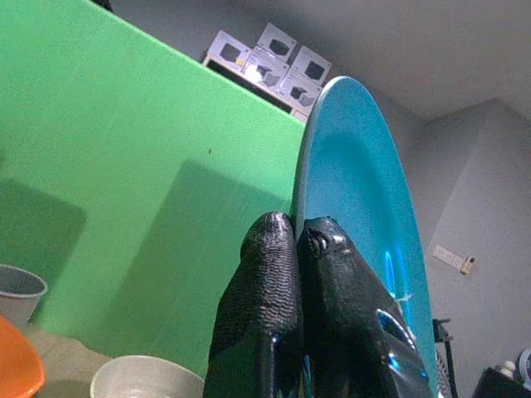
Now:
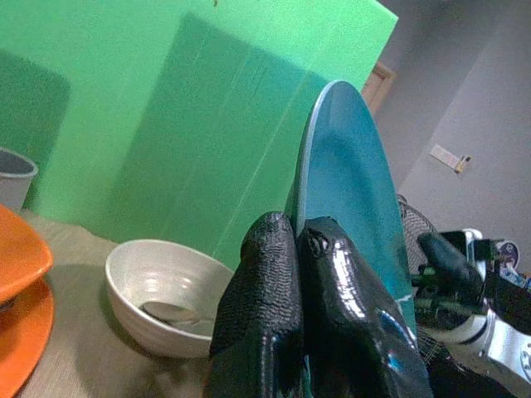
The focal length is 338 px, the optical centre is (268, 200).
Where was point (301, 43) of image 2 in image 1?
[281, 176]
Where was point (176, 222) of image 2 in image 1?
[167, 336]
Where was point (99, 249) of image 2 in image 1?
[91, 364]
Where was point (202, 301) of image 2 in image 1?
out of view
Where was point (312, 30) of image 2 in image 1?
[290, 166]
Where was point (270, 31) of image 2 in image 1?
[255, 168]
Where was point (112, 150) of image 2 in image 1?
[114, 269]
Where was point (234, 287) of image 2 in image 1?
on the gripper
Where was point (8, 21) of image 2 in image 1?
[47, 169]
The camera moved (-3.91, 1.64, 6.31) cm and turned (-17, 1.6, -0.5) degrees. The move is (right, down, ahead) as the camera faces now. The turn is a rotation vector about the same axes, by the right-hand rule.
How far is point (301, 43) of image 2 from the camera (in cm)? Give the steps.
Match in image 1: (281, 176)
Lens distortion: small
With the camera's turn undone = (281, 176) rotated by (17, -1.6, 0.5) degrees = (273, 70)
Shift in x = 273 − 301 = -28 px
Pixels from centre = 273 − 268 = 5 px
Depth = (focal length × move right − pixels from centre × move ahead) ÷ shift = (338 × (-3.91) − 5 × 6.31) ÷ (-28) = (-1321.58 − 31.55) ÷ (-28) = -1353.13 ÷ (-28) = 48.3 cm
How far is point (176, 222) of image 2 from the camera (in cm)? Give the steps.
Match in image 1: (167, 336)
Lens distortion: small
With the camera's turn undone = (167, 336) rotated by (17, -1.6, 0.5) degrees = (163, 229)
Shift in x = 163 − 176 = -13 px
Pixels from centre = 163 − 268 = -105 px
Depth = (focal length × move right − pixels from centre × move ahead) ÷ shift = (338 × (-3.91) − (-105) × 6.31) ÷ (-13) = (-1321.58 − (-662.55)) ÷ (-13) = -659.03 ÷ (-13) = 50.7 cm
